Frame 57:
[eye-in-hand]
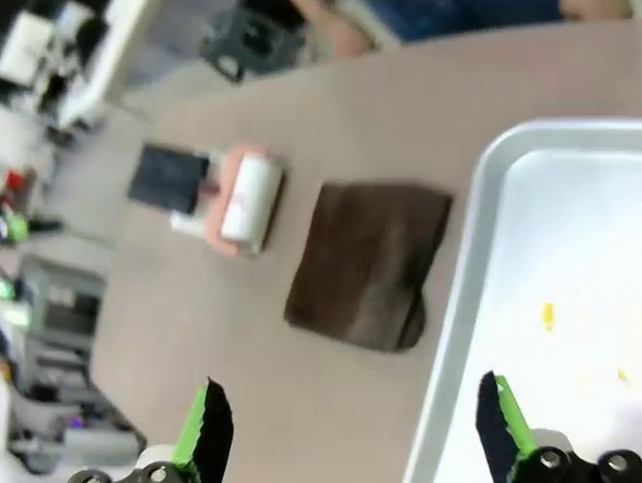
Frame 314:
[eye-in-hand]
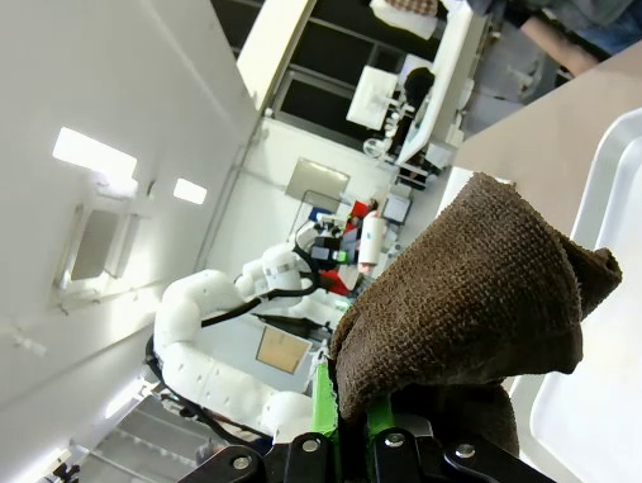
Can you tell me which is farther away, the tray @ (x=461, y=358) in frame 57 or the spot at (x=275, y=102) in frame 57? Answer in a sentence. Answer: Of the tray @ (x=461, y=358) in frame 57 and the spot at (x=275, y=102) in frame 57, the one with the larger depth is the spot at (x=275, y=102) in frame 57.
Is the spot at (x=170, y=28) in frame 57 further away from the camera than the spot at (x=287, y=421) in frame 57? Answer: Yes.
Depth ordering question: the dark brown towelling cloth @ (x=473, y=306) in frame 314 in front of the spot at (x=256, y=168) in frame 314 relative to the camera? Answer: Yes.
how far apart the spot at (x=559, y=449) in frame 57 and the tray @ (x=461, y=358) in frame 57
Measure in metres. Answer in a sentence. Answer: The spot at (x=559, y=449) in frame 57 and the tray @ (x=461, y=358) in frame 57 sit about 0.3 m from each other.
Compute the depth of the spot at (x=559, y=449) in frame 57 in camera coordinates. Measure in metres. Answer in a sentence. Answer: The camera sees the spot at (x=559, y=449) in frame 57 at a depth of 0.1 m.
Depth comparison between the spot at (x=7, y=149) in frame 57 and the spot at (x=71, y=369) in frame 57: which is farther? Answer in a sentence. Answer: Between the spot at (x=7, y=149) in frame 57 and the spot at (x=71, y=369) in frame 57, the greater distance from the camera belongs to the spot at (x=7, y=149) in frame 57.
